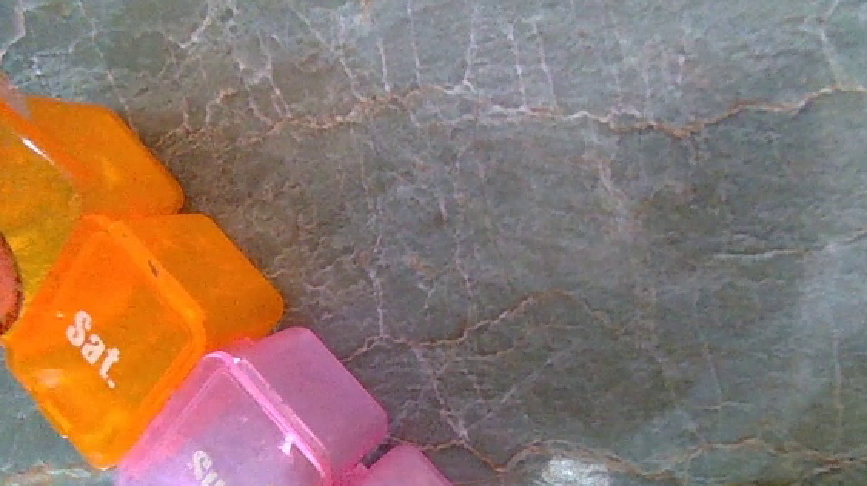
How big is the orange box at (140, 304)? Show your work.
Physical span ≈ 4.2 cm
Edge pixels: (34, 395), (222, 234)
Span in pixels = sqrt((222 - 34)^2 + (395 - 234)^2) = 248 px
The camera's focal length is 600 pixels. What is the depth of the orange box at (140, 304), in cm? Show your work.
Depth = focal length * physical span / span in pixels = 600 * 4.2 / 248 = 10.2 cm
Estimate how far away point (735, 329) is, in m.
0.089
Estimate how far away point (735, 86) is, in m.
0.082
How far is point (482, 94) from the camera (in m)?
0.093
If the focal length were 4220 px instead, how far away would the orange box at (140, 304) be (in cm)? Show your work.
Depth = focal length * physical span / span in pixels = 4220 * 4.2 / 248 = 71.5 cm
